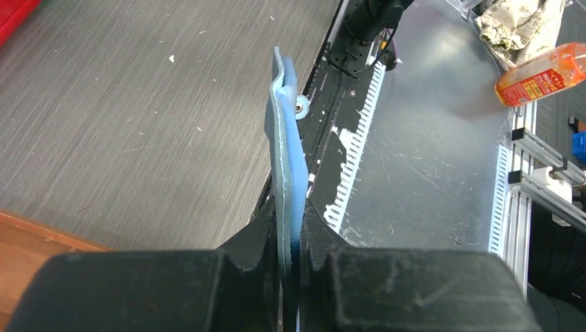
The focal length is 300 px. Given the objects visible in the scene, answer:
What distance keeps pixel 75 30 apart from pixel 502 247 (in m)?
0.819

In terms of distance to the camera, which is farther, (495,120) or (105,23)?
(495,120)

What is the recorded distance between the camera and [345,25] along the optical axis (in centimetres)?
54.0

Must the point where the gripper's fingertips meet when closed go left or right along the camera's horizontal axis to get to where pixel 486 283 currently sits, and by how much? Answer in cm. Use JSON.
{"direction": "right", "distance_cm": 2.3}

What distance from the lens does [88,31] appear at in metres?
0.375

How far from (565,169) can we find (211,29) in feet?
2.871

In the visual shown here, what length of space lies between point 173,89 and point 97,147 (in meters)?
0.120

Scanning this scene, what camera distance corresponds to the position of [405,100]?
1.908ft

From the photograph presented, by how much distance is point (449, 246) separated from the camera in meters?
0.550

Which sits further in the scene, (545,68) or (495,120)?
(495,120)

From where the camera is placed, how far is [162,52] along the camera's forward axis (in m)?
0.409

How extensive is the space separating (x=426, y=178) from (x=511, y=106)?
350 mm

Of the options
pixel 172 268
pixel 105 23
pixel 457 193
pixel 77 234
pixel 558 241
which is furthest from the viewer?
pixel 558 241

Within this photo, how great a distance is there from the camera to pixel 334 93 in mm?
513

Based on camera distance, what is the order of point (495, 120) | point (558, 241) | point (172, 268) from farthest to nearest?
point (558, 241) > point (495, 120) > point (172, 268)

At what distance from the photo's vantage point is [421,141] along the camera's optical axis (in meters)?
0.575

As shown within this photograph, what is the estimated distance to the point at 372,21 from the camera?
0.494 metres

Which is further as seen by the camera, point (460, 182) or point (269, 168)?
point (460, 182)

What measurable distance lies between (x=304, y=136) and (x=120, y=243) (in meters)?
0.287

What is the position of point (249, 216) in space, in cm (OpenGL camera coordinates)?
(-6.0, -6.6, -41.1)

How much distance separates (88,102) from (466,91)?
0.714 metres

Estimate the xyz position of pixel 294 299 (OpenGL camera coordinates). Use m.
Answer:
(0.000, -0.042, -0.095)

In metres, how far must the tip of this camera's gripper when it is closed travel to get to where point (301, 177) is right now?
0.046

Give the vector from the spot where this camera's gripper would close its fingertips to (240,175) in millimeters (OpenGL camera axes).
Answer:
(-70, 7, -269)

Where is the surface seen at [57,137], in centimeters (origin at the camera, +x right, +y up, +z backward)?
(-27.0, 3.4, -33.9)

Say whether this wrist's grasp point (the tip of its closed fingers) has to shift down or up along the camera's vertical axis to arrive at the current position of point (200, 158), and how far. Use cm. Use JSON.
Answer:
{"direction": "up", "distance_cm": 3.1}

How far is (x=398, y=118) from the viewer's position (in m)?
0.563
